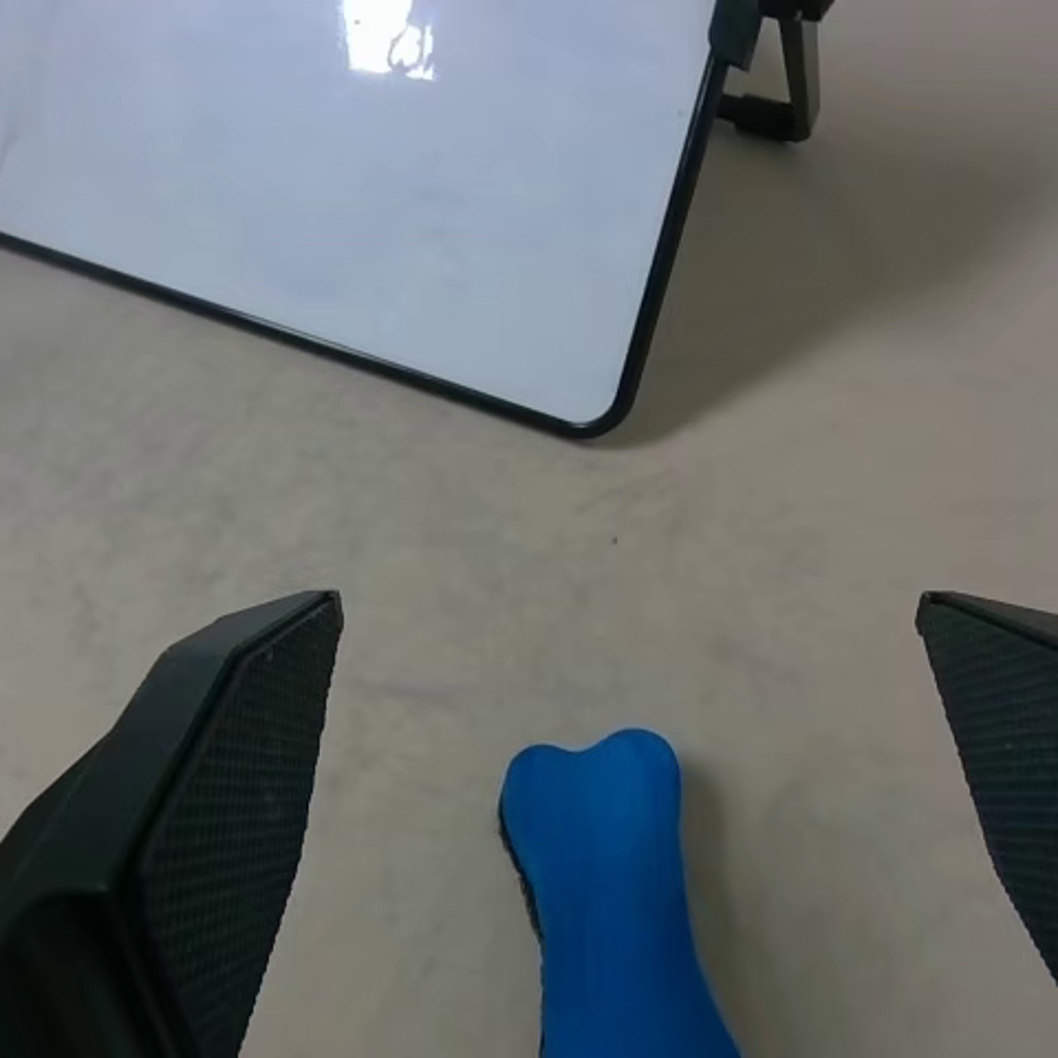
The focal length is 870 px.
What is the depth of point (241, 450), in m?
0.223
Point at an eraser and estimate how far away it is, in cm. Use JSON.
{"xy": [616, 893], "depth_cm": 15.4}
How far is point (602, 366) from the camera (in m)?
0.211
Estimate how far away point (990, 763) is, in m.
0.087
